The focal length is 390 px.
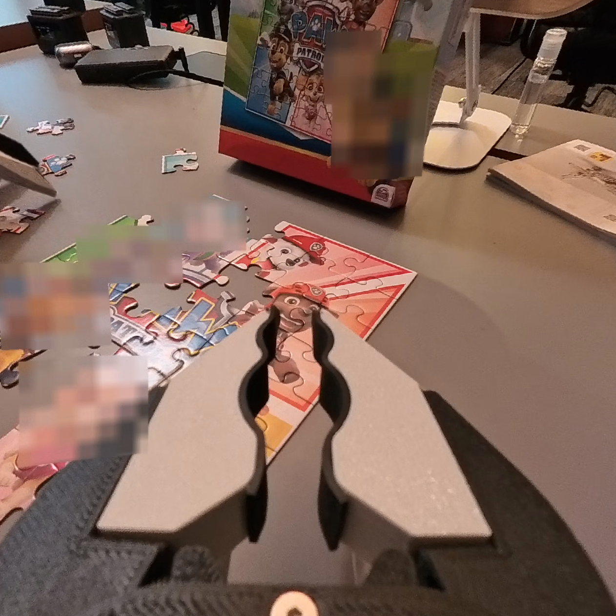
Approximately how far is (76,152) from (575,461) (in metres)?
0.498

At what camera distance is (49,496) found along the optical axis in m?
0.065

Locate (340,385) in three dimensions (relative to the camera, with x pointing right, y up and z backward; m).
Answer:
(0.008, -0.020, -0.097)

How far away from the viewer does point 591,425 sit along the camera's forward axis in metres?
0.197

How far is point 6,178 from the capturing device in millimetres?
312

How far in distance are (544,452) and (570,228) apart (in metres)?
0.212

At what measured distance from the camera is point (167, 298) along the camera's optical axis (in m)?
0.261

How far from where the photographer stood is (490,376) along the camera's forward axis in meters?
0.219

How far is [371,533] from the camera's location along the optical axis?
2.58 inches

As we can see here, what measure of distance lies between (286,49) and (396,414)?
1.080 ft

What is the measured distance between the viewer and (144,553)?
0.056 meters

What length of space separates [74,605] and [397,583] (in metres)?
0.045

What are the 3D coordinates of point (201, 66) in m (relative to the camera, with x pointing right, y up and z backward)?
(-0.163, 0.360, -0.633)

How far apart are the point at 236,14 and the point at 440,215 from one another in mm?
231

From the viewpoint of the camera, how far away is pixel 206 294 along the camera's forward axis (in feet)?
0.871

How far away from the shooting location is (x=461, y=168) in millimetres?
391

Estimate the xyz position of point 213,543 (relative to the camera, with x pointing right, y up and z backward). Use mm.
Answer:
(-17, -41, -64)
